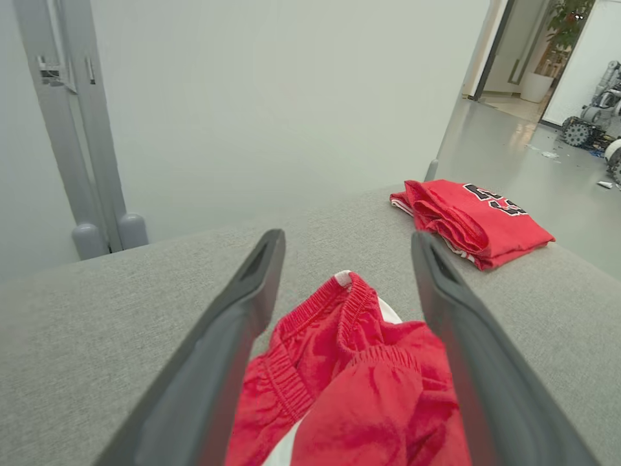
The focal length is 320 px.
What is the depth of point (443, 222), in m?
0.403
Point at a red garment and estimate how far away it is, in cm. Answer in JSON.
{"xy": [486, 238], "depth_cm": 37.3}
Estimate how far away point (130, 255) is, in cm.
31.4
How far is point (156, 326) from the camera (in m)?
0.242
